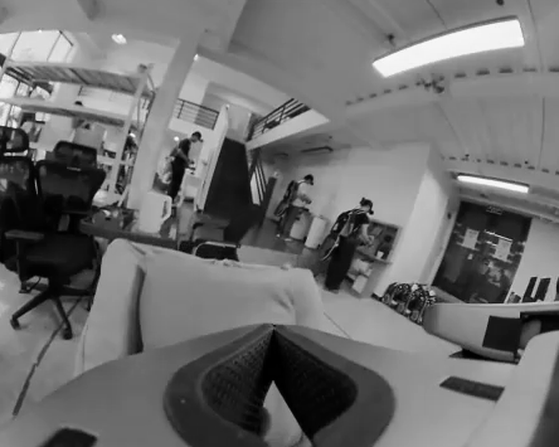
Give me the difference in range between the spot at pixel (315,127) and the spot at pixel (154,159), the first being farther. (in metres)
1.57
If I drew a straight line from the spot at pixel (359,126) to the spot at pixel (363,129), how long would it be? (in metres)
0.11
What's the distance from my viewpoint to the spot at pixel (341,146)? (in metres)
4.38
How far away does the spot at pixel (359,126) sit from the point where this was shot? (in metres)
3.02
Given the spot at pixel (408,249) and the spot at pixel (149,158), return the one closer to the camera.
spot at pixel (149,158)
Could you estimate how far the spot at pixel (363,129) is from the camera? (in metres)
3.08
